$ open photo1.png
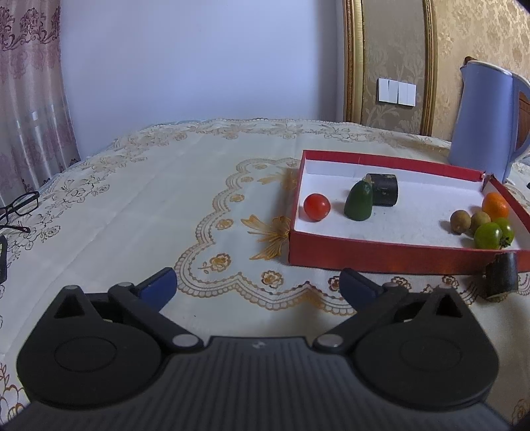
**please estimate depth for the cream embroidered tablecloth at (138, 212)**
27.4 cm.

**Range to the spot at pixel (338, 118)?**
87.1 cm.

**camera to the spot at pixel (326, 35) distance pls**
73.9 cm.

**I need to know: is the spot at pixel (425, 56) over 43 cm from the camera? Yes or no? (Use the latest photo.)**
Yes.

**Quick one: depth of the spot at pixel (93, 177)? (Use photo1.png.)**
38.1 cm.

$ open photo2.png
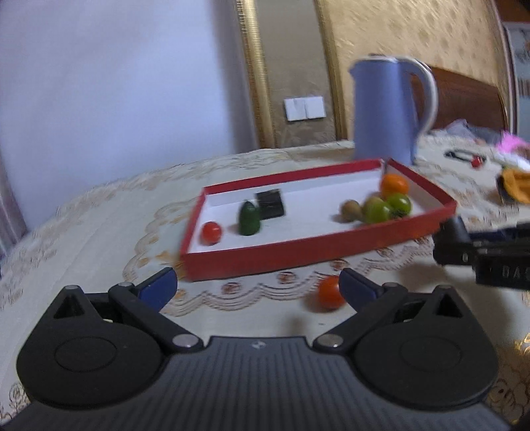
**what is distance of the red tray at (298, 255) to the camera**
22.5 cm.

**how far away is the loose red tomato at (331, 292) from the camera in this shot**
17.3 cm.

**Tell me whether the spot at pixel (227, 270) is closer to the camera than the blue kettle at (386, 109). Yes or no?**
Yes.

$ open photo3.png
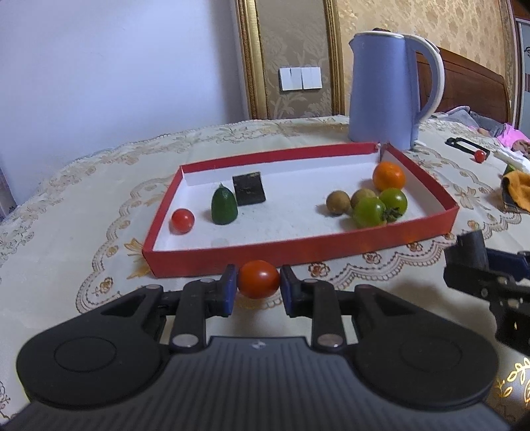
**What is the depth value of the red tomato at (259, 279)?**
13.2 cm.

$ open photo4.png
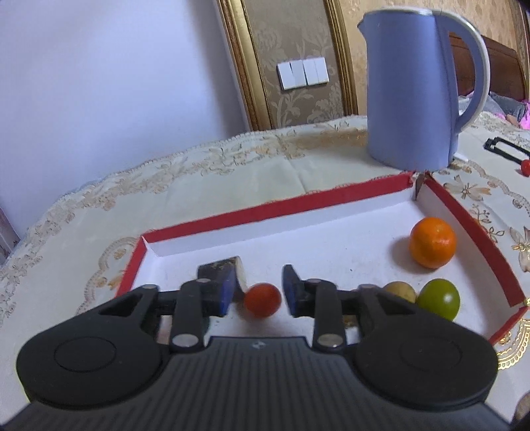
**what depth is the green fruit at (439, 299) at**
12.2 cm.

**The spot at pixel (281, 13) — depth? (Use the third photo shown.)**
70.4 cm.

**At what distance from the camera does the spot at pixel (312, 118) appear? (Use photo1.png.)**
91.8 cm.

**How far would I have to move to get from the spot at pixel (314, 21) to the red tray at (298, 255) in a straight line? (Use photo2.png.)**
104.7 cm.

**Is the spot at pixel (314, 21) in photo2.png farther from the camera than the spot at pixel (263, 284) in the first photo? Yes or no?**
Yes.

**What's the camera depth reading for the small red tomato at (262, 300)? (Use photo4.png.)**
16.2 cm.

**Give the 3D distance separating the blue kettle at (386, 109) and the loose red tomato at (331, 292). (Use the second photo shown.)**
40.7 cm.

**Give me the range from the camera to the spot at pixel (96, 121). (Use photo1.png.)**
90.2 cm.

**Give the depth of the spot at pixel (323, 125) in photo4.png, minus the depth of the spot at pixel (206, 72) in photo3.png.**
-31.8 cm.

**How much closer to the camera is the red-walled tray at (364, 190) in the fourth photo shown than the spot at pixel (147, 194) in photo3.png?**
11.7 cm.

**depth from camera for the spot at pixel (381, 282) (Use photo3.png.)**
18.1 cm.

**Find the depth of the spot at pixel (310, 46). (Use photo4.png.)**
67.9 cm.

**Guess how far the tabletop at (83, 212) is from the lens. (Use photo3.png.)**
33.6 cm.

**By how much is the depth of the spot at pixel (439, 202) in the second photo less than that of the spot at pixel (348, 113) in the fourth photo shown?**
56.5 cm.

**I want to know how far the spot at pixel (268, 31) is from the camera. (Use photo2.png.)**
79.5 cm.

